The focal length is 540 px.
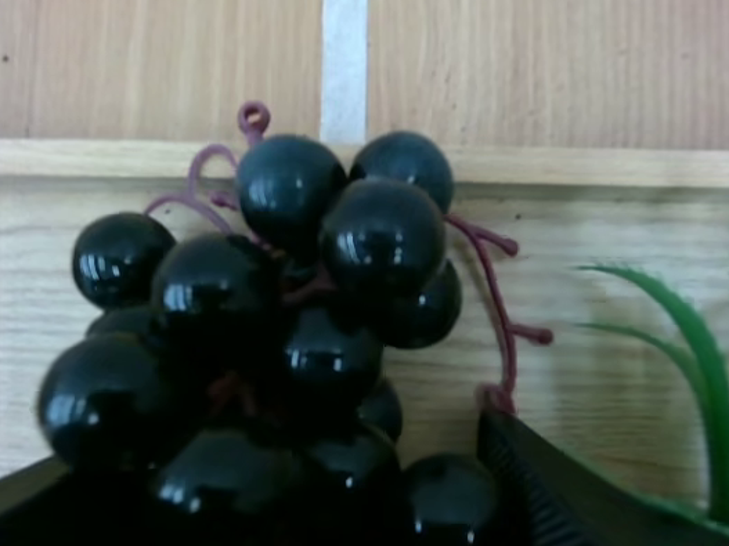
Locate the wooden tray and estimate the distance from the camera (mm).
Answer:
[82,156], 123 mm

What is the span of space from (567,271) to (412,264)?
6.4cm

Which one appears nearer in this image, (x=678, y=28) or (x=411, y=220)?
(x=411, y=220)

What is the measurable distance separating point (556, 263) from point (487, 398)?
0.119 feet

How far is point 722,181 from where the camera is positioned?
110 mm

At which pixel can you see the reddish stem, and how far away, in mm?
[494,295], 126 mm

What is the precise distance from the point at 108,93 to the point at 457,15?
0.096 metres

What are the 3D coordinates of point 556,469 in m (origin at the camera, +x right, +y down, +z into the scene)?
(0.030, 0.031, 0.082)

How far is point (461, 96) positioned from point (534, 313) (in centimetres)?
6.0

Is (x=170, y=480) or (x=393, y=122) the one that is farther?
(x=393, y=122)

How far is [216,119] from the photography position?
0.146 m

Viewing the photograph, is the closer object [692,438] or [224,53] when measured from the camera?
[692,438]

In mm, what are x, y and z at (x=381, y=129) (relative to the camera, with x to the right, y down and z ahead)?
(4, -38, 141)

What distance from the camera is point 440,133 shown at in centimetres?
13.9

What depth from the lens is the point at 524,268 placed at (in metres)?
0.127

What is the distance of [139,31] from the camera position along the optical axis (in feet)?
0.493

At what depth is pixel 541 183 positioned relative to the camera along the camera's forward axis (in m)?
0.114

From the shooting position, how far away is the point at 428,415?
0.416 ft

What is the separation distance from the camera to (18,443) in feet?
0.444
